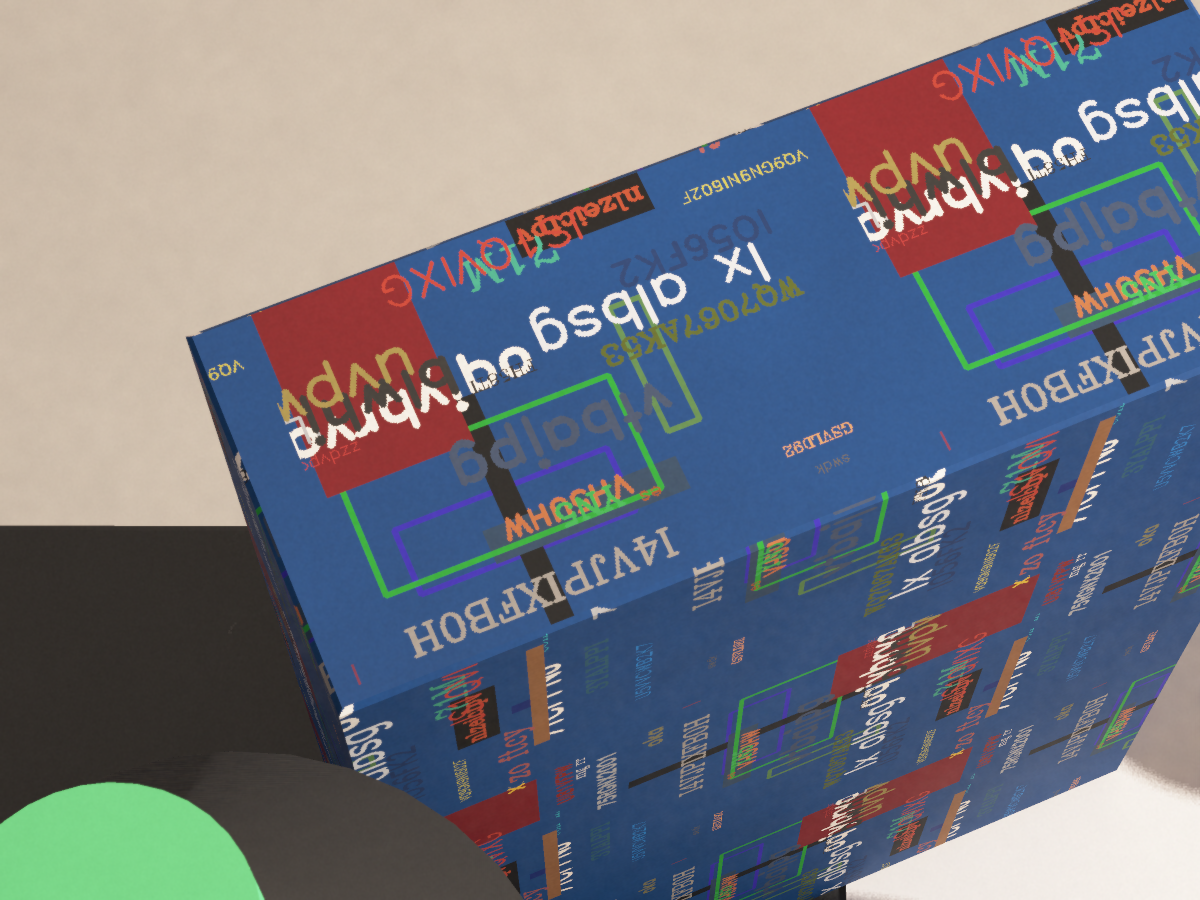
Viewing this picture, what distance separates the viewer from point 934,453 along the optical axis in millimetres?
363

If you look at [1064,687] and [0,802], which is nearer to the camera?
[1064,687]

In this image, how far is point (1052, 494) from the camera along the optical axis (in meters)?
0.39

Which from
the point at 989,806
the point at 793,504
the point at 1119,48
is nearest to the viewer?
the point at 793,504

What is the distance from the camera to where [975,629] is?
1.421ft

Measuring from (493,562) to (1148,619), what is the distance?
16.2 cm

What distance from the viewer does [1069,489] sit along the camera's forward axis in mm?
390

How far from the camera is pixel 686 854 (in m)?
0.48

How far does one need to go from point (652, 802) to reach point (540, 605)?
100 mm

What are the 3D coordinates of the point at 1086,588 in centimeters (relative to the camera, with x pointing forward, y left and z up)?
(43.9, -8.1, -2.3)

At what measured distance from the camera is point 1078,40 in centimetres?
39.1

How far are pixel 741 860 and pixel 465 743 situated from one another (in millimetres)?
139

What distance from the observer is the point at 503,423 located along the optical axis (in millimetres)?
365

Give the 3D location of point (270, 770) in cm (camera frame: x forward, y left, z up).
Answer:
(31.9, 4.0, -3.9)

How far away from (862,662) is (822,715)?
0.067 ft

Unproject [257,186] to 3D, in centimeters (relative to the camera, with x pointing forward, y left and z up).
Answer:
(172.2, 22.5, 17.3)

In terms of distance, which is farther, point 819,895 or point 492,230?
point 819,895

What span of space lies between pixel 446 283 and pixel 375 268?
0.42 inches

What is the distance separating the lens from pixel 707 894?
20.33 inches

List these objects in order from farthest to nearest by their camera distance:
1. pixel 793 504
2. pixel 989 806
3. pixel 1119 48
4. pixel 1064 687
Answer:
pixel 989 806 > pixel 1064 687 > pixel 1119 48 > pixel 793 504

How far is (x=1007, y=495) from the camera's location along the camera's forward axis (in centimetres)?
38.1

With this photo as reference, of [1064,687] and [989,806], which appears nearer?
[1064,687]

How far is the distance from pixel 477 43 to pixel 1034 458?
1.43 meters
